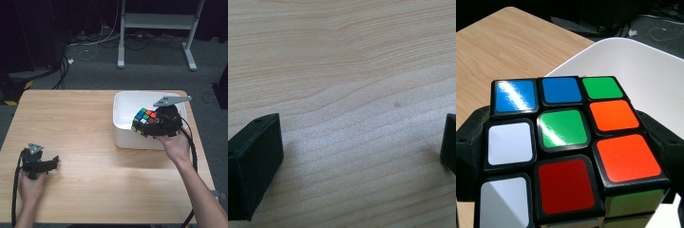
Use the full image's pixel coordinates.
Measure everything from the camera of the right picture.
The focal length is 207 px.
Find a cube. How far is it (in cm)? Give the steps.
Location: (563, 143)
Edge pixels: (537, 133), (587, 127)
Span in the image = √((587 - 537)² + (133 - 127)²) = 50 px
Actual span ≈ 2.0 cm
Distance = focal length × actual span / span in the image = 207 × 2.0 / 50 = 8.3 cm
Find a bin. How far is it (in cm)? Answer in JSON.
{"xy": [668, 81], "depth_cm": 24.1}
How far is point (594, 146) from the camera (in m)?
0.074
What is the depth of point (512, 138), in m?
0.078
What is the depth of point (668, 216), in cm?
25.8
